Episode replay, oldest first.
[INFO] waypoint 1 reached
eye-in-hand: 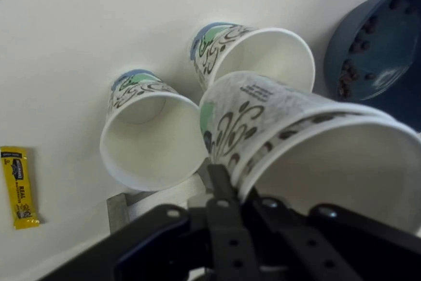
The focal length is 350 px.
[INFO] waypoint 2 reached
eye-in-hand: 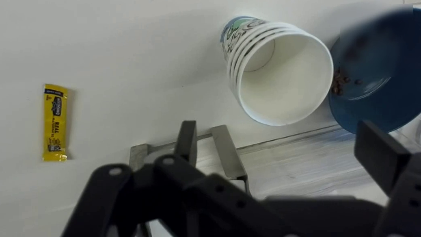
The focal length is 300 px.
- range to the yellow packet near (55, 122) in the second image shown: 37 cm
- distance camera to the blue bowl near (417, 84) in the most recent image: 42 cm
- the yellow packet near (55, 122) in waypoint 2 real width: 3 cm
